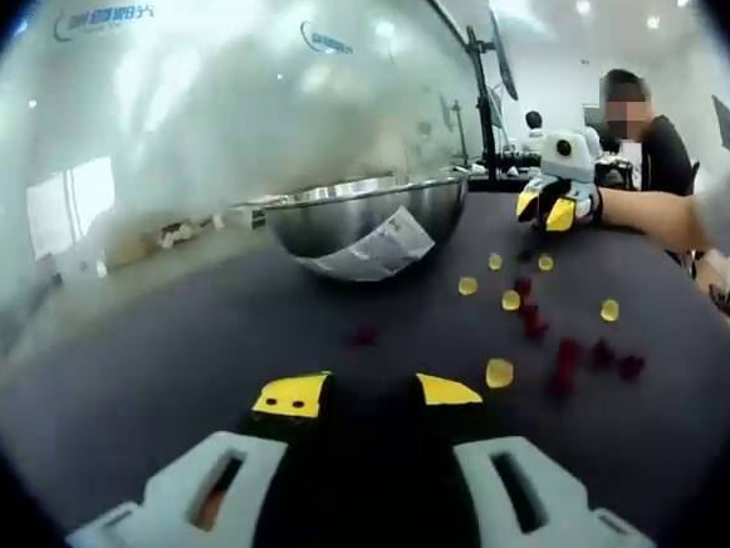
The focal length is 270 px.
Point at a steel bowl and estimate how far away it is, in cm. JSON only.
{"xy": [362, 230], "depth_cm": 17.6}
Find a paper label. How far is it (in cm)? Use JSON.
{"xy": [398, 243], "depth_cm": 18.7}
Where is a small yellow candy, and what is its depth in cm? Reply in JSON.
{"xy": [468, 284], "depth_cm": 21.6}
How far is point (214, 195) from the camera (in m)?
0.46
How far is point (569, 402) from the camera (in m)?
0.09
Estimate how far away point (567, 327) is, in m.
0.14
